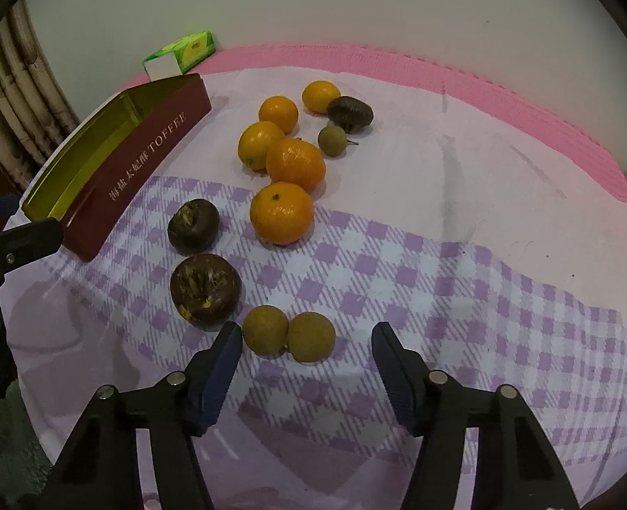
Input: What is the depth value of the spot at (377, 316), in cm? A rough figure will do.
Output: 14 cm
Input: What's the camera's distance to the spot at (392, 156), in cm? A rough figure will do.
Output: 20 cm
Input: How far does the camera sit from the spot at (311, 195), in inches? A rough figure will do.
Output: 7 in
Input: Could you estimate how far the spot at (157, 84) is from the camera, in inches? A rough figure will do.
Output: 10 in
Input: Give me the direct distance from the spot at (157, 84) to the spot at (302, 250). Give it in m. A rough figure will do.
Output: 0.31 m
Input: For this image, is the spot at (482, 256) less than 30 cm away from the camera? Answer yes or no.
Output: yes
